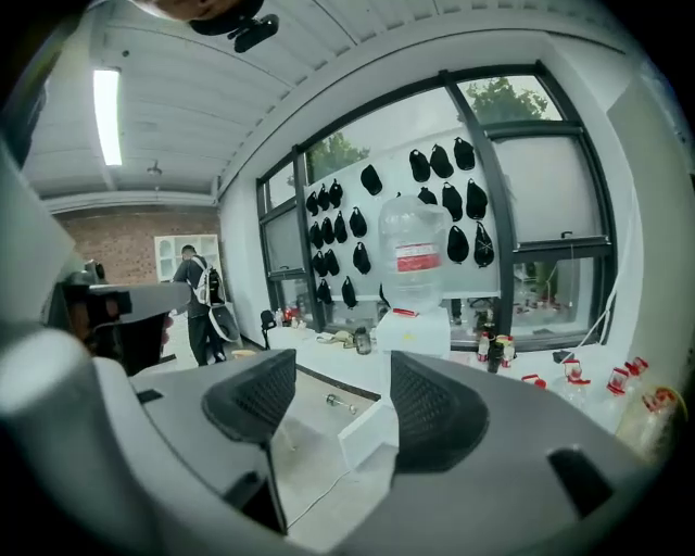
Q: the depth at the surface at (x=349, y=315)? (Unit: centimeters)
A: About 163.3 centimeters
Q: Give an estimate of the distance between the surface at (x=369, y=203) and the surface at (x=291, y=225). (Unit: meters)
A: About 0.994 meters
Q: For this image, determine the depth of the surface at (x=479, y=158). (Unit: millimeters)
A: About 776 millimeters
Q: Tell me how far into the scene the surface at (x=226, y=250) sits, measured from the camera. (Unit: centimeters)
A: About 246.0 centimeters
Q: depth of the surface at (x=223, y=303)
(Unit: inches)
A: About 58.3 inches
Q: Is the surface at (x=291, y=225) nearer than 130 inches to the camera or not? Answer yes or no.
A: Yes
